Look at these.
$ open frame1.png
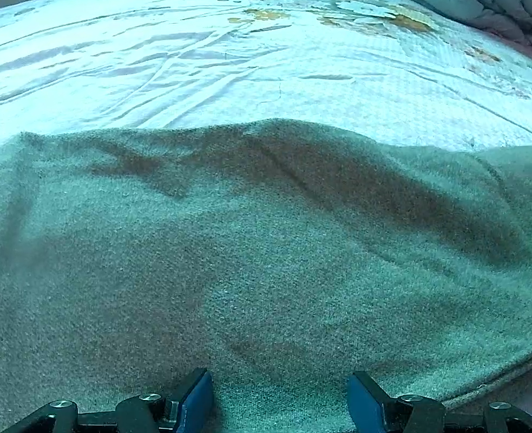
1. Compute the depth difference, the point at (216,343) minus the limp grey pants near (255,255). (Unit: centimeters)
Just about -3.3 cm.
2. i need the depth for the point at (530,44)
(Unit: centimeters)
81.6 cm from the camera.
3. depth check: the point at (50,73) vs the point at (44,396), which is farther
I'd go with the point at (50,73).
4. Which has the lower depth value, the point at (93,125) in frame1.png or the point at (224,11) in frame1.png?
The point at (93,125) in frame1.png is closest.
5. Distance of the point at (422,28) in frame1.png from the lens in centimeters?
64.2 cm.
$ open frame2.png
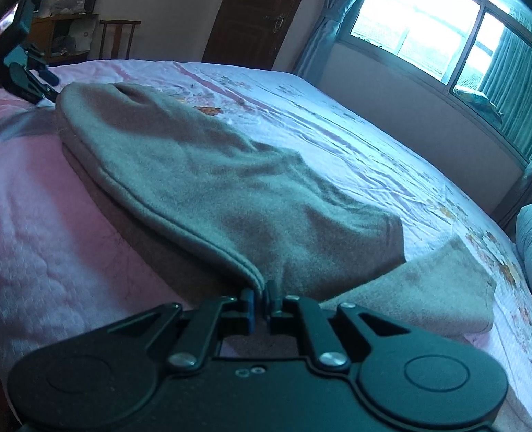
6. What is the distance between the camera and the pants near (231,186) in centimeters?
It's 24.0 cm away.
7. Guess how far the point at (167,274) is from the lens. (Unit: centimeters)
Close to 14.7 cm.
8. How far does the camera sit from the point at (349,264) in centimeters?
It's 20.6 cm away.
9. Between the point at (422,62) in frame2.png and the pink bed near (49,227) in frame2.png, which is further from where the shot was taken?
I think the point at (422,62) in frame2.png.
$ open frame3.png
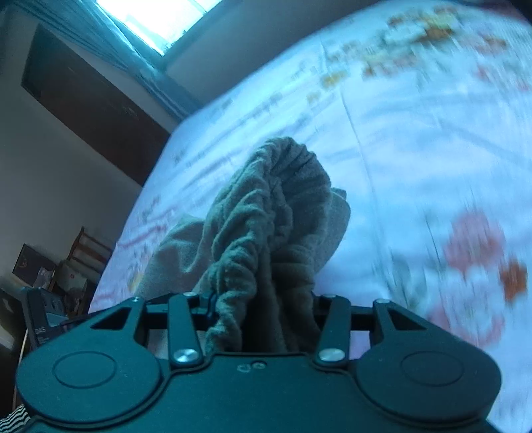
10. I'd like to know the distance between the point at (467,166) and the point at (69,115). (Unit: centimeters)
Close to 281.2 cm.
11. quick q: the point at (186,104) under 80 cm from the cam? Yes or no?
No
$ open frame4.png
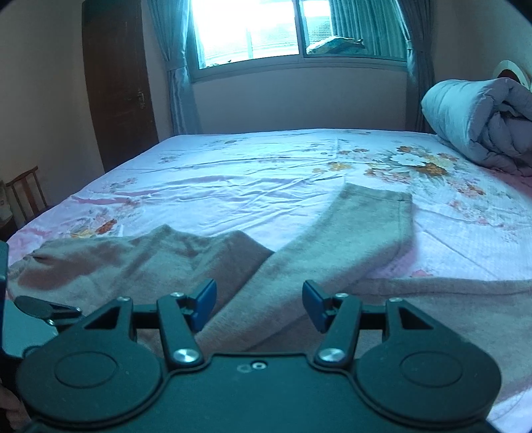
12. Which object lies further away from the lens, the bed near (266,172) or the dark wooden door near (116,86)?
The more distant is the dark wooden door.
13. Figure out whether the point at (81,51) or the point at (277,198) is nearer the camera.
The closer one is the point at (277,198).
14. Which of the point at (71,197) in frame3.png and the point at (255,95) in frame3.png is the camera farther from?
The point at (71,197) in frame3.png is further.
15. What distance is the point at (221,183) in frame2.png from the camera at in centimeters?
Its depth is about 23.7 cm.
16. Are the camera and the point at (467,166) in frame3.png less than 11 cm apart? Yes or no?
No
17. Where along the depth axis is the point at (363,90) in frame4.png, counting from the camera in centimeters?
136.8 cm or so.
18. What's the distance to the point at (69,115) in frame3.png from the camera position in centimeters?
174.3 cm.
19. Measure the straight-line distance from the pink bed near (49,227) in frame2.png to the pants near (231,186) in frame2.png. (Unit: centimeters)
Looks like 16.6 cm.
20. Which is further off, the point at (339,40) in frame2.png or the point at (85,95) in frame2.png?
That's the point at (339,40) in frame2.png.
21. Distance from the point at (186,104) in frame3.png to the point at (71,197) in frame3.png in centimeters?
Looks like 144.8 cm.
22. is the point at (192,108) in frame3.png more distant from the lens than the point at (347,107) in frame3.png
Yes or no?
Yes
